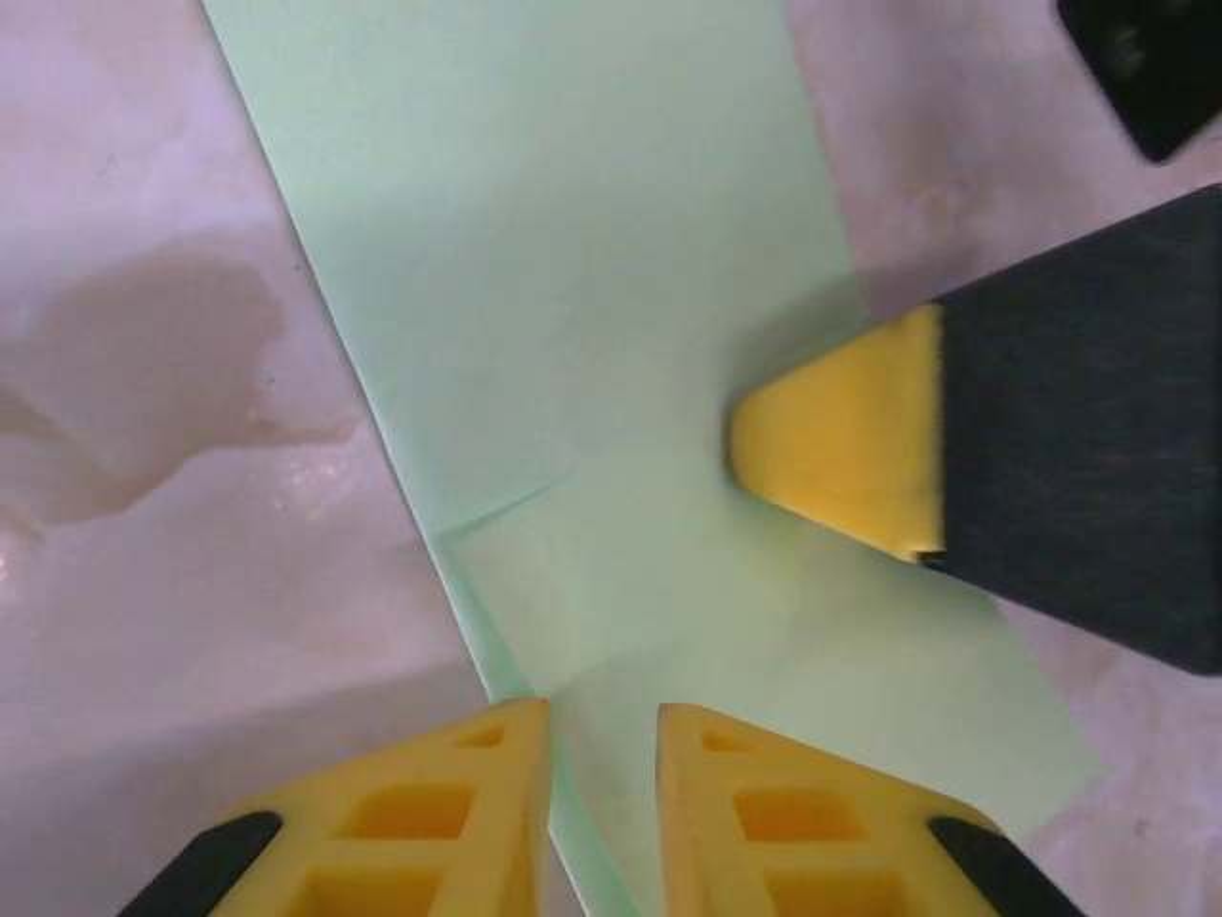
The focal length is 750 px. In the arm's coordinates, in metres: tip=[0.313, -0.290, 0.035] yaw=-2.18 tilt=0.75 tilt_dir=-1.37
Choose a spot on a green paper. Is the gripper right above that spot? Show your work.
Green paper: pixel (562, 205)
Going straight down, the gripper lands at: (530, 703)
Gap right in the image ≈ 0.004 m
Gap up in the image ≈ 0.075 m
Image right, in the arm's axes = (cos(yaw), sin(yaw)) = (cos(-2.18), sin(-2.18)) = (-0.572, -0.820)
Image up, in the arm's axes = (-sin(yaw), cos(yaw)) = (0.820, -0.572)
Move = gap right · image right + gap up · image up = 0.004 · (-0.572, -0.820) + 0.075 · (0.820, -0.572) = (0.059, -0.046) m
Target = tip + move = (0.313, -0.290) + (0.059, -0.046) = (0.372, -0.336) m
Distance to move = √(0.059² + (-0.046)²) = 0.075 m
Lined up (within 0.02 m)? 0.075 ≥ 0.02, so no
